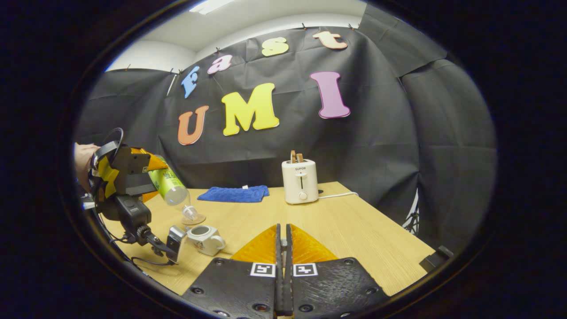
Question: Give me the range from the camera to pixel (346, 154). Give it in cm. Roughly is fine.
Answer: About 65 centimetres.

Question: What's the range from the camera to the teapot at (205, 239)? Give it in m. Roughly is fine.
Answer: About 0.18 metres.

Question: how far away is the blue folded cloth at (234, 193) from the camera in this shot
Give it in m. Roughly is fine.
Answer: About 0.63 metres.

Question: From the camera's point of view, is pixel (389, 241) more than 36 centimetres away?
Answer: Nope.

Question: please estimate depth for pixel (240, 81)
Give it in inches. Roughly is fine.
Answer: About 30 inches.

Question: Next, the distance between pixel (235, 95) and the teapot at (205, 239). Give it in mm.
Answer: About 883 millimetres.

